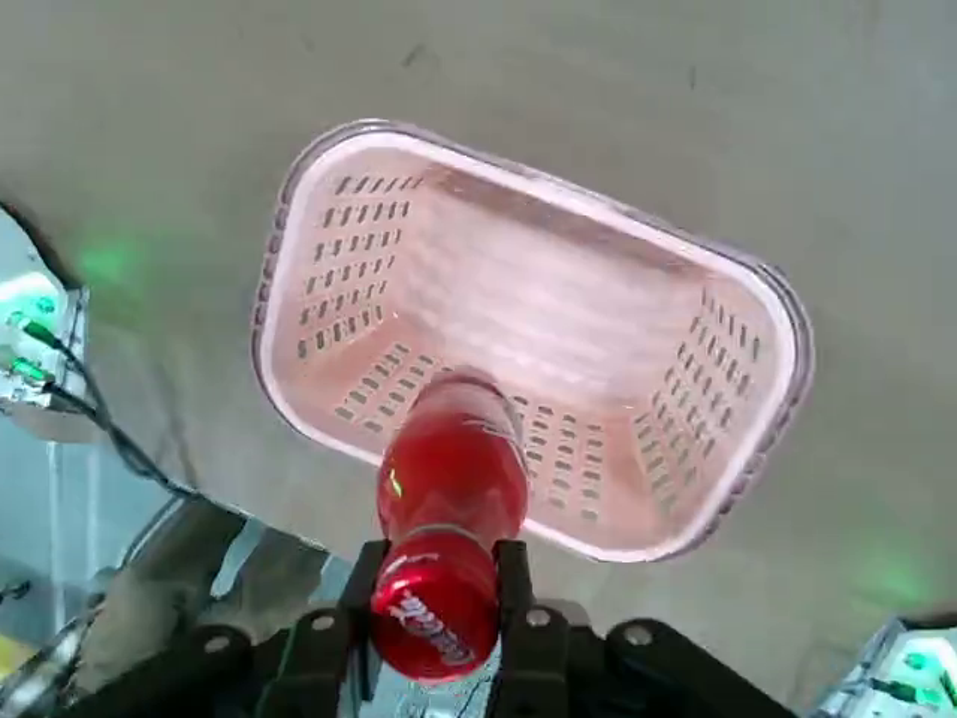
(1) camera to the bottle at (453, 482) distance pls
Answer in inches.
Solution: Approximately 6.5 in.
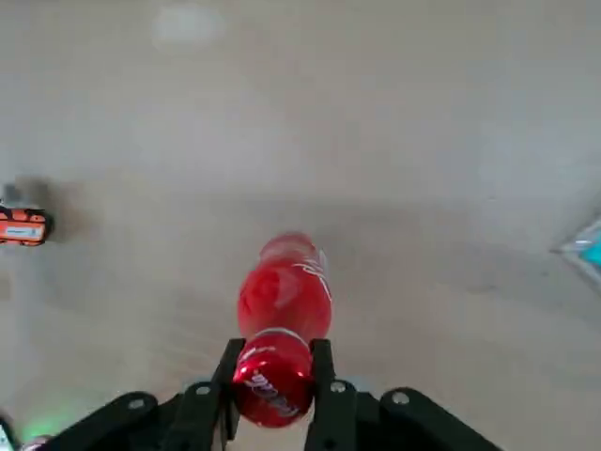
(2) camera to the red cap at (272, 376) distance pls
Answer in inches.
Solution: Approximately 4.6 in.
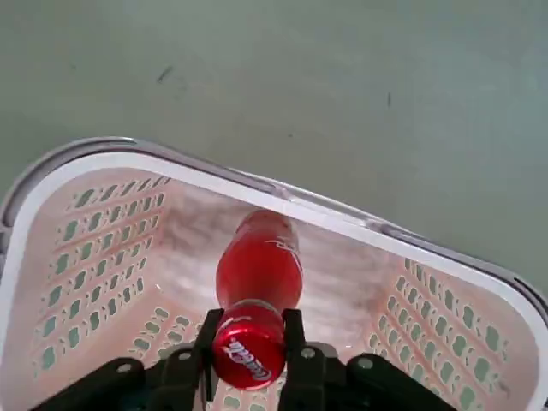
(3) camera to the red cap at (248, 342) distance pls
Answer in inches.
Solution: Approximately 4.6 in.
